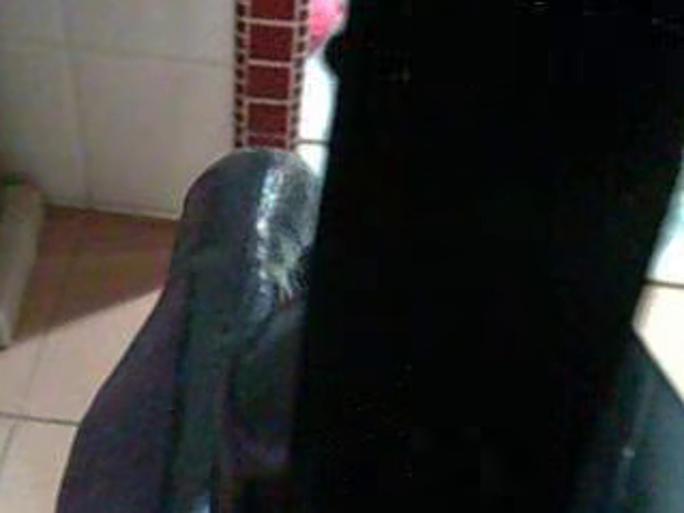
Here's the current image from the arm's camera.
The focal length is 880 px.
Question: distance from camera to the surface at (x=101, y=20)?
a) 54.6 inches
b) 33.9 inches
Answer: b

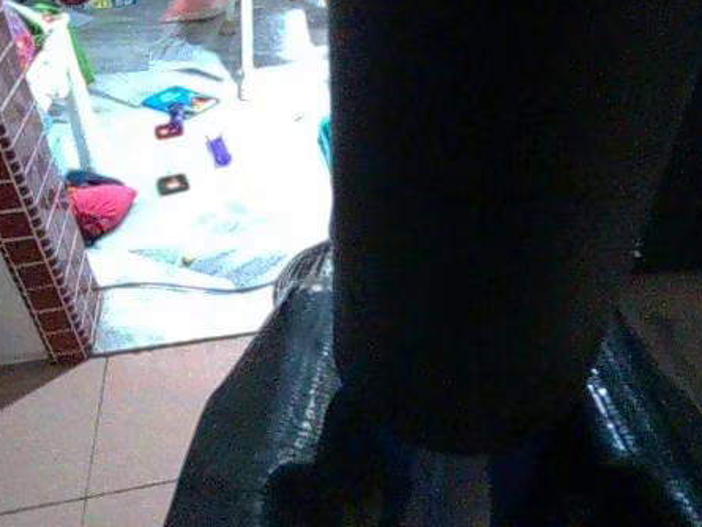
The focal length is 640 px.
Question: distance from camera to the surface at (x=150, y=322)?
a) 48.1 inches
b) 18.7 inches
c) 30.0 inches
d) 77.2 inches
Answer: a

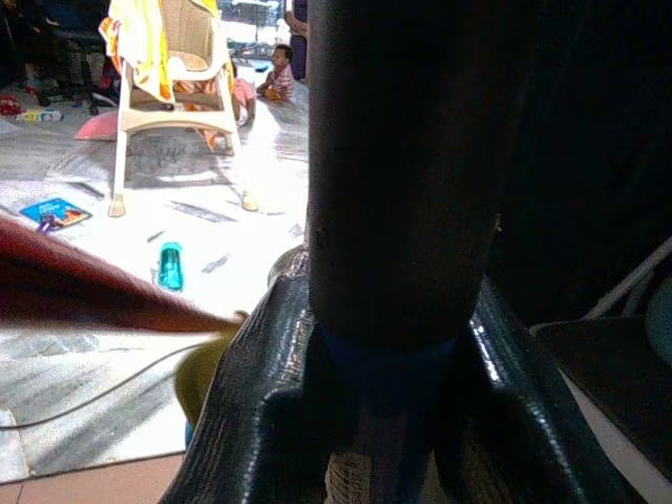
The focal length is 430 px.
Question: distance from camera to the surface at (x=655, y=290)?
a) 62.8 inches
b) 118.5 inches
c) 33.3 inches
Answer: c

